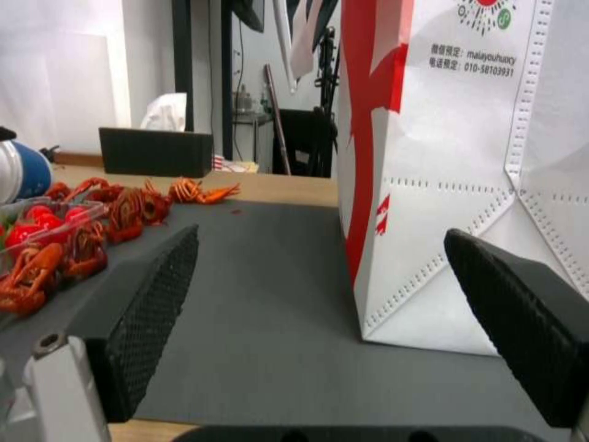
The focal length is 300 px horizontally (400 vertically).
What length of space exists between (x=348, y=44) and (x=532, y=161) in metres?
0.174

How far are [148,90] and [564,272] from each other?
940mm

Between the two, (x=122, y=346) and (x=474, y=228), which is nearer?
(x=122, y=346)

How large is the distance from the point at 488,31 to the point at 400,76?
0.188ft

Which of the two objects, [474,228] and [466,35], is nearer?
[466,35]

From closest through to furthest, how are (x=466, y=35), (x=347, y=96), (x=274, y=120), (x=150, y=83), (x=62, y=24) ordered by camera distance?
(x=466, y=35), (x=347, y=96), (x=62, y=24), (x=150, y=83), (x=274, y=120)

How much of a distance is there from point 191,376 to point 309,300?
117 mm

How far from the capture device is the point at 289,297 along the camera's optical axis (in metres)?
0.283

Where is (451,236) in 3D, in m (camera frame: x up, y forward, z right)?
(-0.004, 0.117, 0.061)

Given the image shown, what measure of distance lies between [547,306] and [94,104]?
890 millimetres

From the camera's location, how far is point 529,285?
83mm

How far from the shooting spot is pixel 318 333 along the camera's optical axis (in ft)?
0.786

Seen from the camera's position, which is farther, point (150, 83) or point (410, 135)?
point (150, 83)

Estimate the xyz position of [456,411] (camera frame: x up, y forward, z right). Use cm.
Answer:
(-8.7, 18.1, 9.8)

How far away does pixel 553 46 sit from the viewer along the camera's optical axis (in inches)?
7.35

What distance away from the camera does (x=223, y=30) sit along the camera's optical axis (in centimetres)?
124.2

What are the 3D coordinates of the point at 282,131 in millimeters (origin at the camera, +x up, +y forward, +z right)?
(639, 2848, -126)

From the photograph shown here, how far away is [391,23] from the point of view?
19.5 cm

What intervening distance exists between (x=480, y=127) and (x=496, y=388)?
130 mm

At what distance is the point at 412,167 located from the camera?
0.201 m

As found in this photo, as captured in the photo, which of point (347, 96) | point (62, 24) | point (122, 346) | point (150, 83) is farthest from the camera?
point (150, 83)

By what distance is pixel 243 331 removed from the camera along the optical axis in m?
0.238

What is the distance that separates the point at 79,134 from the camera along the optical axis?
2.462 feet
